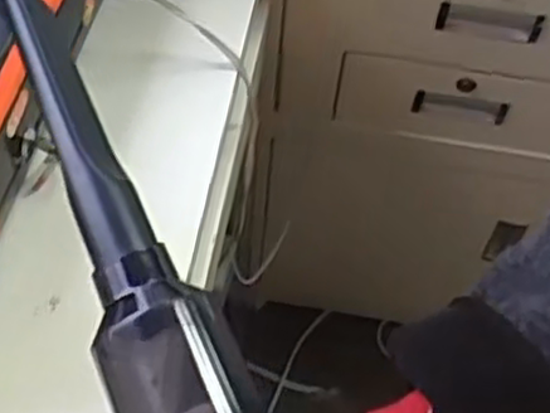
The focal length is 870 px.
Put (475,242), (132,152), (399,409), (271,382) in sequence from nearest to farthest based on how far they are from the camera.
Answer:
1. (399,409)
2. (132,152)
3. (475,242)
4. (271,382)

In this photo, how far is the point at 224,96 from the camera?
73.1cm

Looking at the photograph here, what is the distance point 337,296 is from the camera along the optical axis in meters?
1.37

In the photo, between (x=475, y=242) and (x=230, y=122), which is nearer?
(x=230, y=122)

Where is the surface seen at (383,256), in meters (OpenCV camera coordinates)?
(0.153, 0.069, 1.244)

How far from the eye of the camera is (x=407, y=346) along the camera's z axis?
435mm

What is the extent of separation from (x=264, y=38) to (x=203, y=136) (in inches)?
8.10

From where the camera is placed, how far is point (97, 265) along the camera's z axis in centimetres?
35.9

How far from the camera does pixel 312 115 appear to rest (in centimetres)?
103.5

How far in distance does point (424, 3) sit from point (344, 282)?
1.858ft

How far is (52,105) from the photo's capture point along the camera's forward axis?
0.37 meters

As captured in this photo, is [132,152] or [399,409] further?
[132,152]

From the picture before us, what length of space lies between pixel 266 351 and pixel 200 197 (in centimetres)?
69.2

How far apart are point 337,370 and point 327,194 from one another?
0.40m

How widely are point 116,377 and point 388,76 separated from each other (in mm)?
678

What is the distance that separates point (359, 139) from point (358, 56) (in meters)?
0.15

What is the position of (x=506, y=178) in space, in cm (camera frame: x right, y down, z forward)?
(28.5, -3.6, 107.1)

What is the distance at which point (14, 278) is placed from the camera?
0.59 metres

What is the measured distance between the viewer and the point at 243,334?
1.44m

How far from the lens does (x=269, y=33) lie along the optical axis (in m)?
0.92

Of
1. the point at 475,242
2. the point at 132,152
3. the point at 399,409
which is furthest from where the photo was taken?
the point at 475,242

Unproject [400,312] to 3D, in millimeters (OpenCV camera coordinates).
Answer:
(196, 163, 1376)
